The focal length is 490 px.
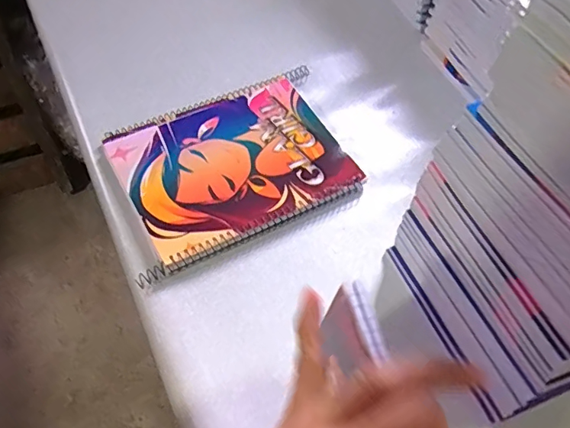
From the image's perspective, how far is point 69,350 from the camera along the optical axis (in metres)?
1.157

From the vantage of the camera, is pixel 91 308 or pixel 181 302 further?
pixel 91 308

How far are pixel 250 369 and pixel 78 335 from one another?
3.186ft

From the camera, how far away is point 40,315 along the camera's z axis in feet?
3.933

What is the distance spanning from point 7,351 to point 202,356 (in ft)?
3.376

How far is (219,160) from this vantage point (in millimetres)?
449

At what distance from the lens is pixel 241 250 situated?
1.357 ft

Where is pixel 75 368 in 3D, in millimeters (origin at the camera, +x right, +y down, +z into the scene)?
(-499, 369, 1143)

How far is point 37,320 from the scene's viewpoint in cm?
119.1

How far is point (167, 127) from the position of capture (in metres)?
0.469

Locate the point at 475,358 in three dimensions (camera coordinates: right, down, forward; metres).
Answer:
(0.130, 0.099, 0.349)

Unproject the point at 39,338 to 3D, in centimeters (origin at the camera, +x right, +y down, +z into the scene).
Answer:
(-60.2, 30.4, 116.9)

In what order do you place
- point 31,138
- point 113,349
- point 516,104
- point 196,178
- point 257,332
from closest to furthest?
point 516,104, point 257,332, point 196,178, point 113,349, point 31,138

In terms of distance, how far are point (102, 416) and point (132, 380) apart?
10.0 centimetres

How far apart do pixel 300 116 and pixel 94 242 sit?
985mm

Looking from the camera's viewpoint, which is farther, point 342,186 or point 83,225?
point 83,225

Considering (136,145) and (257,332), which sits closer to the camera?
(257,332)

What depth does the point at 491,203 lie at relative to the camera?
305 mm

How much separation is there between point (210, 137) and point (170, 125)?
0.139ft

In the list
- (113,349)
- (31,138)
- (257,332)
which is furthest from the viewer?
(31,138)

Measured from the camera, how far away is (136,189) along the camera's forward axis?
42.6 cm

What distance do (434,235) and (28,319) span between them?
1.137m

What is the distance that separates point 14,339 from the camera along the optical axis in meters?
1.165
